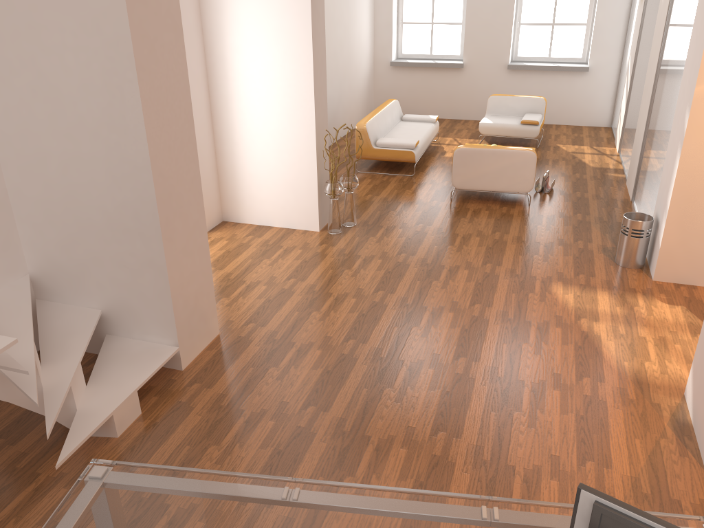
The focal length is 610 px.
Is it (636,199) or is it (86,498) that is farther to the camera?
(636,199)

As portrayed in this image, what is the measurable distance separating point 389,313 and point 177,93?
88.3 inches

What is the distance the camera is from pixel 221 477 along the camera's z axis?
220 cm

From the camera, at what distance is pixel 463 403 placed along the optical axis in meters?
3.75

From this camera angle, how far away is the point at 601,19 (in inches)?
392

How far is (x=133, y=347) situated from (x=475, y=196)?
15.1ft

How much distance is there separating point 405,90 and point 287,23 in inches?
242

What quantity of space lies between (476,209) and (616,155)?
334cm

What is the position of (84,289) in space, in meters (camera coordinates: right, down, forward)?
(-1.79, 0.17, 4.07)

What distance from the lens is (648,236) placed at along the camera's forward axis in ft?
17.5

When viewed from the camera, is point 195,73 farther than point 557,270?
Yes

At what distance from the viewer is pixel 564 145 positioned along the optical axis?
947cm

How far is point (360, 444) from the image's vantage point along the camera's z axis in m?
3.43

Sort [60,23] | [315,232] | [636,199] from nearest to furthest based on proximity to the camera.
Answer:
[60,23]
[315,232]
[636,199]

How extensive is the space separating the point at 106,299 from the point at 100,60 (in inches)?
61.0

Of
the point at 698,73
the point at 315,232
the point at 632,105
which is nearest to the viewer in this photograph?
the point at 698,73

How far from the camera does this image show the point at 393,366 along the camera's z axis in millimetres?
4113

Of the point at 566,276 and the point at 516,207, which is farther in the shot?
the point at 516,207

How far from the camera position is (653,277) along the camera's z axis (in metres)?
5.22

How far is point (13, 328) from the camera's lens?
351cm

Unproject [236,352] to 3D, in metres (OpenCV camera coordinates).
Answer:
(-0.82, 0.62, 4.29)

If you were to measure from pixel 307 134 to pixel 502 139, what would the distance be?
494 cm

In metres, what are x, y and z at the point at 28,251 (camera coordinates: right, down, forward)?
(-2.17, -0.09, 4.08)
